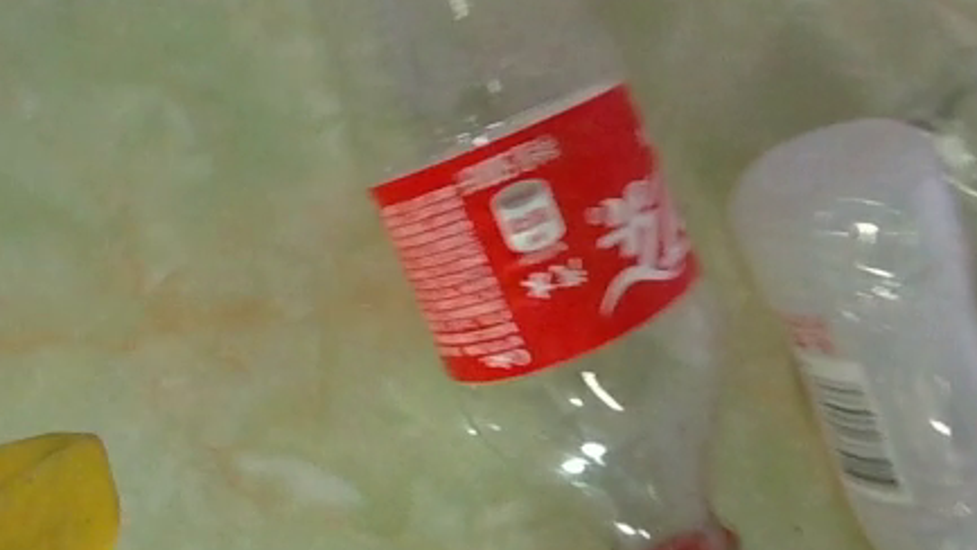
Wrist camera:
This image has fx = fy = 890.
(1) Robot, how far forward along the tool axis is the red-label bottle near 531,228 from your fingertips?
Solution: ~2.9 inches
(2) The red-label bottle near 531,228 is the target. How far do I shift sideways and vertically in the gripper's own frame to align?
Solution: Left: 0.2 inches, down: 0.9 inches
